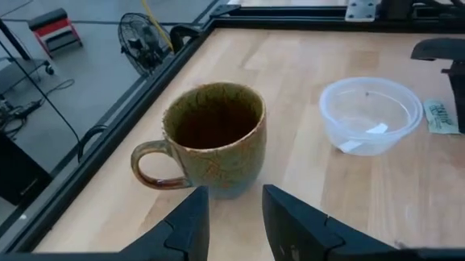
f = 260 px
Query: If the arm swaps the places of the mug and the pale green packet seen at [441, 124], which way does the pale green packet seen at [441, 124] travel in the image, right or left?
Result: left
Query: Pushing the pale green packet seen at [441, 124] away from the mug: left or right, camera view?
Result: right
